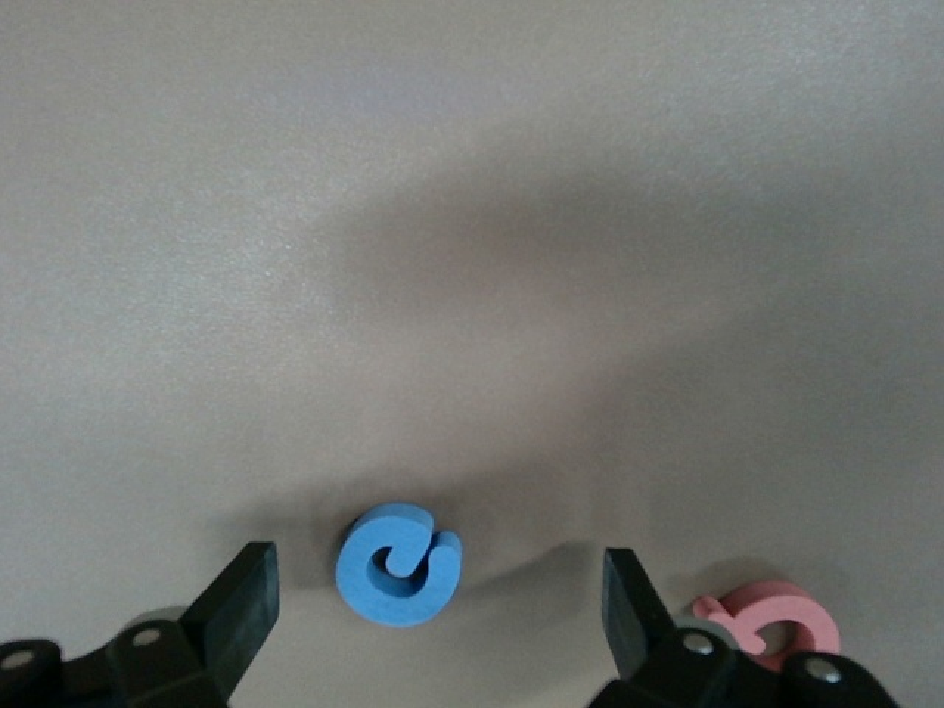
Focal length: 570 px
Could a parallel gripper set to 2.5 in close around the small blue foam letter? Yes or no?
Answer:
yes
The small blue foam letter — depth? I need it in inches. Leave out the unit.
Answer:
6
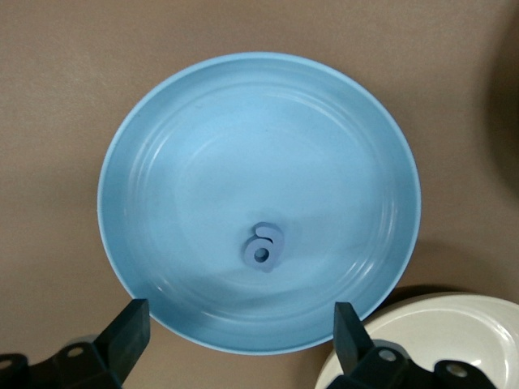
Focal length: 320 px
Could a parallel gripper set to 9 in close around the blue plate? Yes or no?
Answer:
yes
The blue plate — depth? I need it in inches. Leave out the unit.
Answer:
8
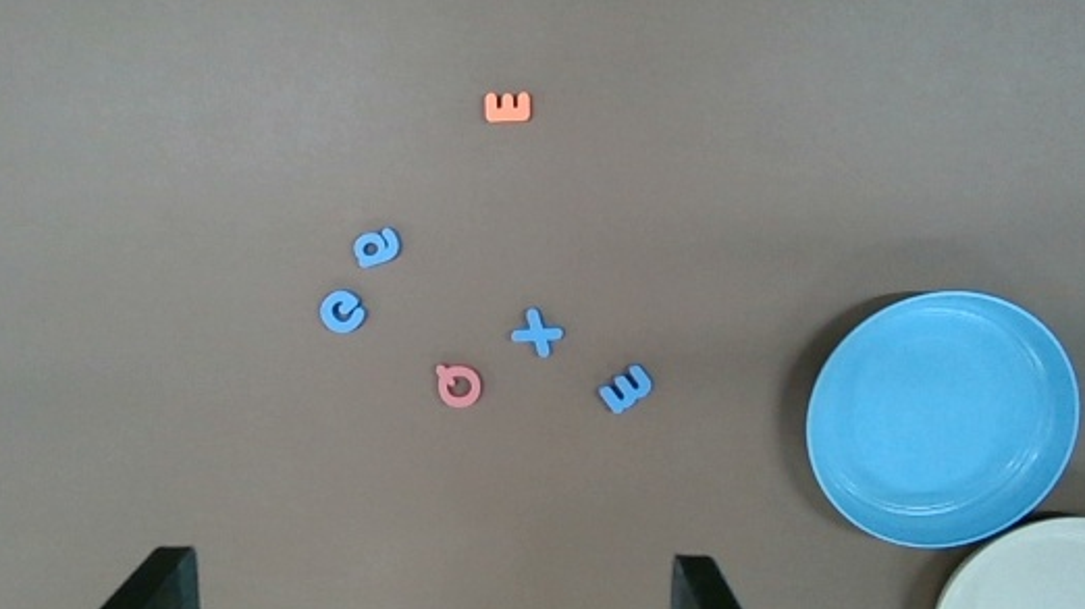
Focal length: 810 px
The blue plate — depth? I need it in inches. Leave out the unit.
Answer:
24
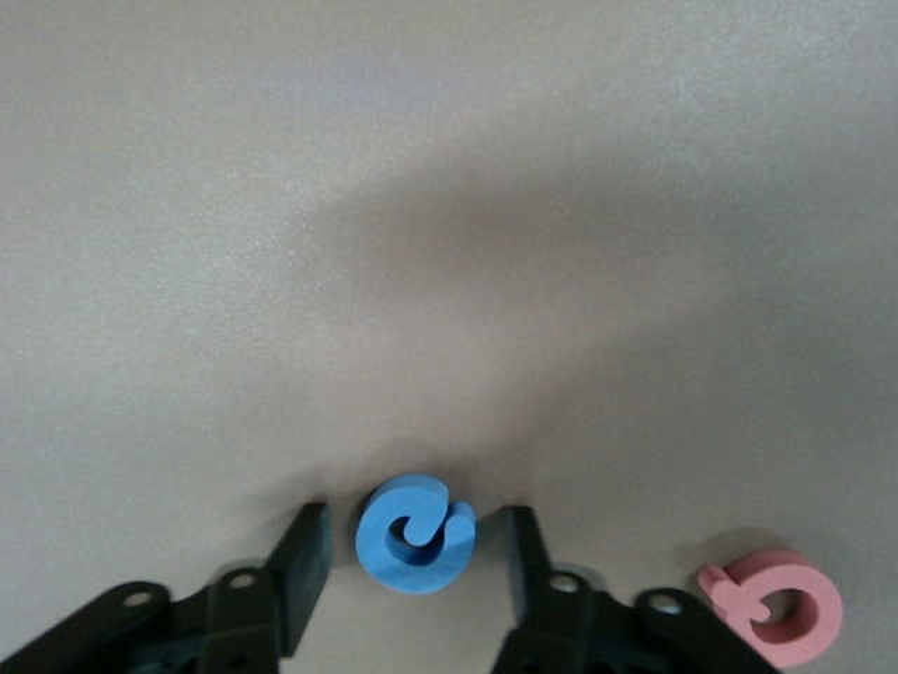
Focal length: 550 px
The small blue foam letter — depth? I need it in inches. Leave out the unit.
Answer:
6
